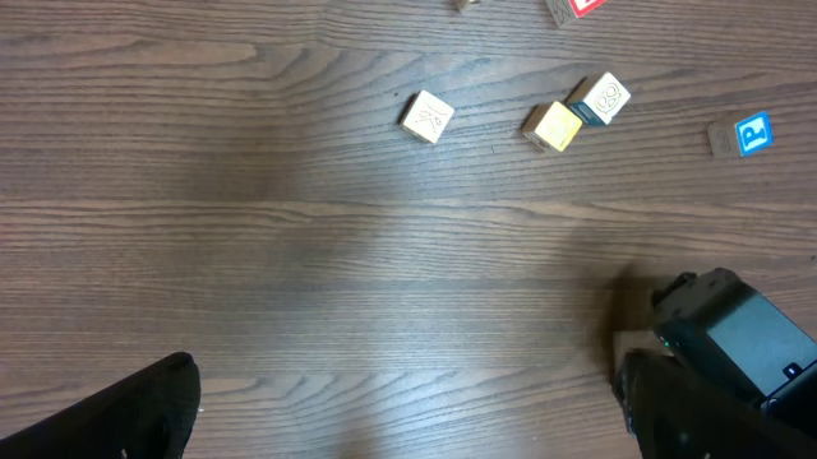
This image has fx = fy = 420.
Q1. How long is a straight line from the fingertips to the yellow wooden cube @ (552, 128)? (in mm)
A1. approx. 283 mm

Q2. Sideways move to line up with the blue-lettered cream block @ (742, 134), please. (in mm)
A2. right: 282 mm

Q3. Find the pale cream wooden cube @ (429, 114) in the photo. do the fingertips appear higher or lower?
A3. lower

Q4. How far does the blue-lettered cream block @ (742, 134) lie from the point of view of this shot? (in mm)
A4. approx. 347 mm

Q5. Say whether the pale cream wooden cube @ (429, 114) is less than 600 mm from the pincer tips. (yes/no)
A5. yes

